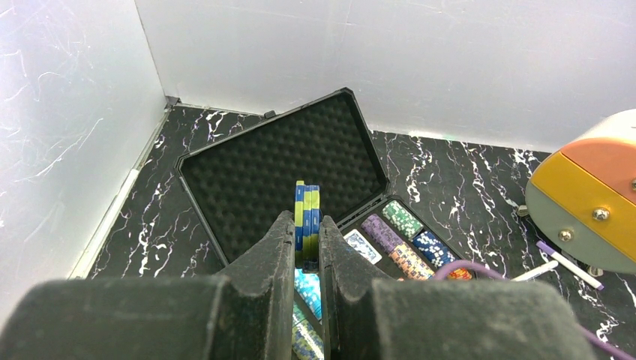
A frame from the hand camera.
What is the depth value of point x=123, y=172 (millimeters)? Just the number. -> 642
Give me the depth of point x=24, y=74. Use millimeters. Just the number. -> 404
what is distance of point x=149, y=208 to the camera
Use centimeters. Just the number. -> 59.6
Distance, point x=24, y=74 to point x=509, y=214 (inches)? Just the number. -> 33.4
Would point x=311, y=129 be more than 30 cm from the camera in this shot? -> Yes
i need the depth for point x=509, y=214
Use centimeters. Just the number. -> 67.6
